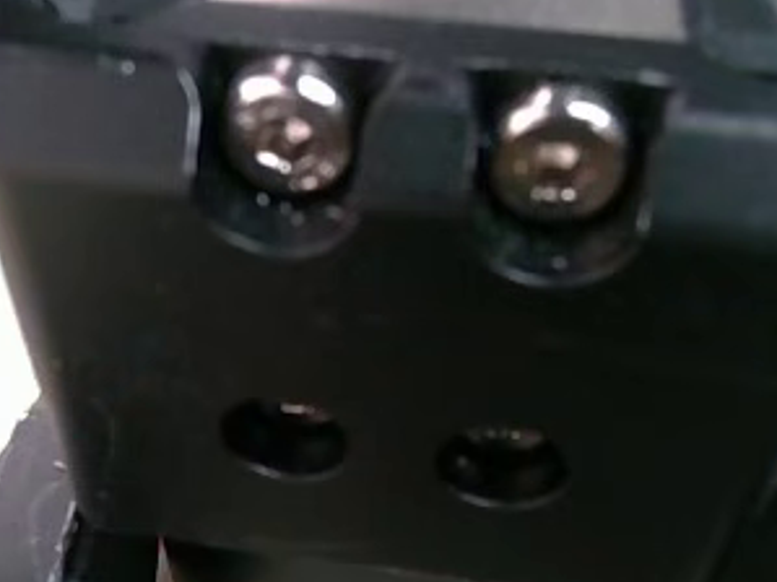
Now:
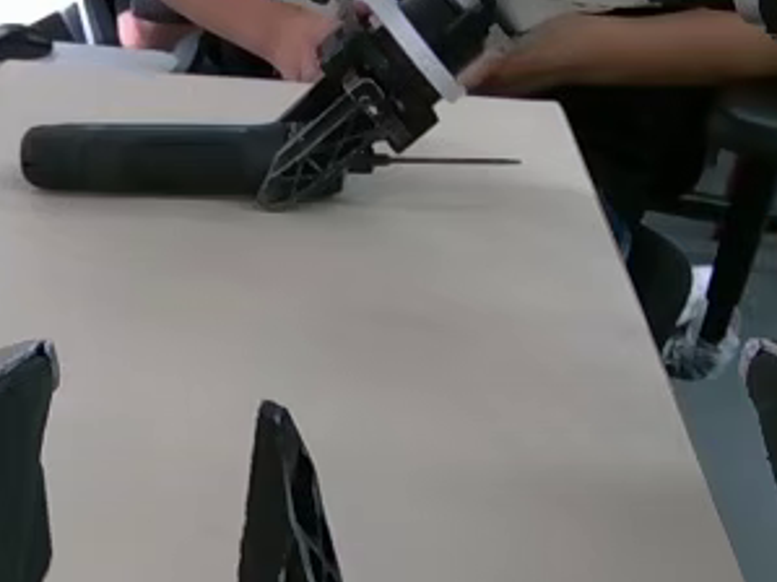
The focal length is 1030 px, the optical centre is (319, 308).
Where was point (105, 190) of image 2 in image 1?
out of view
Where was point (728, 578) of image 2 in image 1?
out of view
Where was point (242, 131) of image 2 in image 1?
out of view
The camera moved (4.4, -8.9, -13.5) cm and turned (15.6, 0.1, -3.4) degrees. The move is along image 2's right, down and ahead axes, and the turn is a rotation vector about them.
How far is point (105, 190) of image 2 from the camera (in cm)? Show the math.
In image 1: out of view, so can't triangulate
Estimated depth ≈ 54.6 cm
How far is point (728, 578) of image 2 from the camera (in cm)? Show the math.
In image 1: out of view, so can't triangulate
Estimated depth ≈ 32.6 cm
